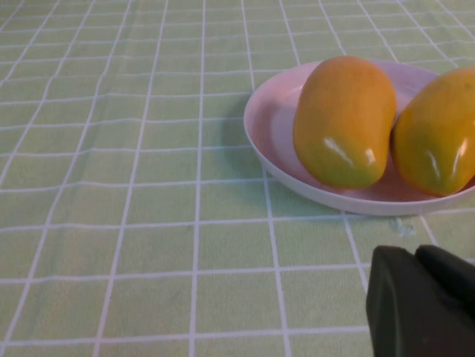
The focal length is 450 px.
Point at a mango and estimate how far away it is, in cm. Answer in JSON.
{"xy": [345, 111], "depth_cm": 27.9}
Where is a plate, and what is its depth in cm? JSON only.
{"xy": [269, 111], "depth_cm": 37.4}
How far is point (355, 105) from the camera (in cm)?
28.1
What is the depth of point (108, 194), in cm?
31.4
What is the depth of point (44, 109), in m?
0.401
